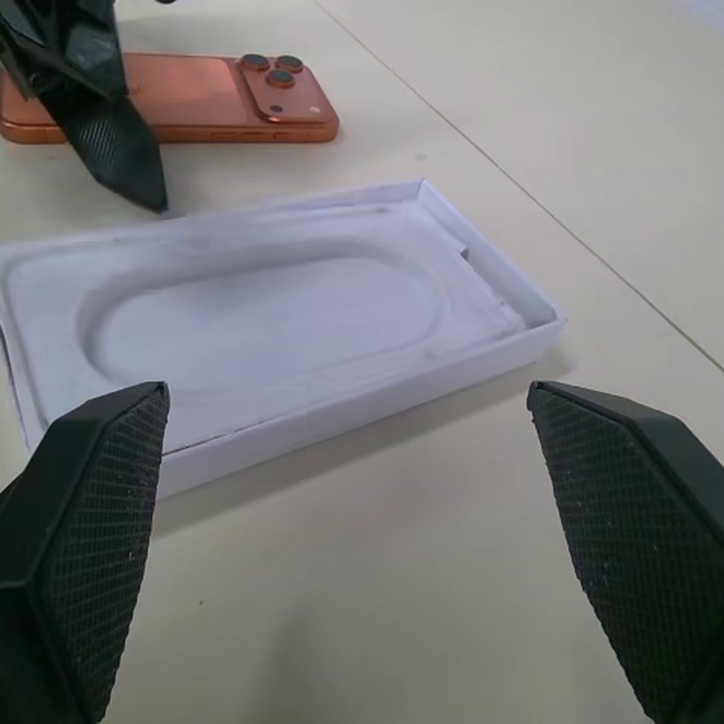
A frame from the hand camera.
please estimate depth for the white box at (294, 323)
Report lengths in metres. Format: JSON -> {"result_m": 0.220}
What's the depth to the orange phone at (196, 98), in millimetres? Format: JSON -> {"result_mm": 299}
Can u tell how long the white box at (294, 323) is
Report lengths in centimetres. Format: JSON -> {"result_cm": 18.8}
